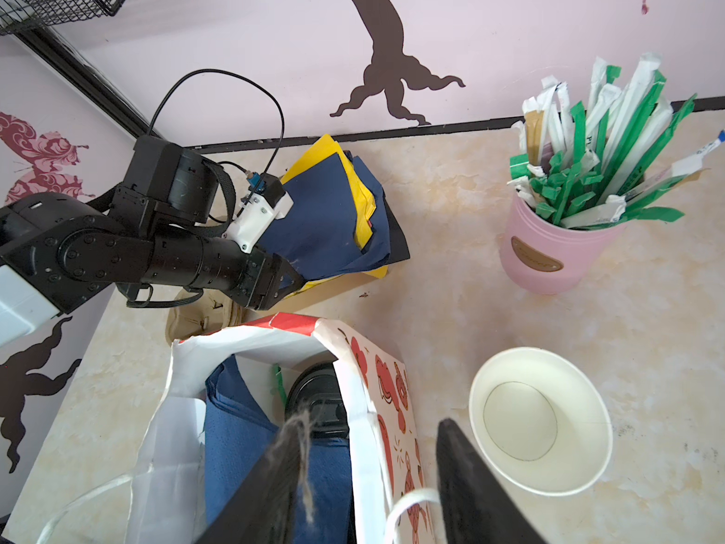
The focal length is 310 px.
> How far away from the viewer does pixel x=139, y=329 sit in cm? No need to be exact. Answer in a sentence.
I'd say 58 cm.
> I'd like to know how much farther pixel x=248, y=366 is than pixel x=339, y=348 from where the camera is. In cm, please. No need to be exact. Tell me briefly.
About 10 cm further away.
> How far into the scene is pixel x=461, y=193, counting from the camera in cm? No need to be exact. Answer in a sentence.
Its depth is about 49 cm.
> I'd like to know the distance between pixel x=388, y=453 and pixel x=248, y=366. In cm, please. No need to be exact. Tell me briefly.
17 cm
> Figure out whether pixel x=388, y=453 or pixel x=658, y=263 is nearer the camera. Answer in a sentence.
Pixel x=388, y=453 is nearer the lens.
> Taking depth into account, what's the distance between pixel x=139, y=329 and pixel x=658, y=263 in cm? No need to be exact. Tell me briefly.
Around 81 cm, point to point.
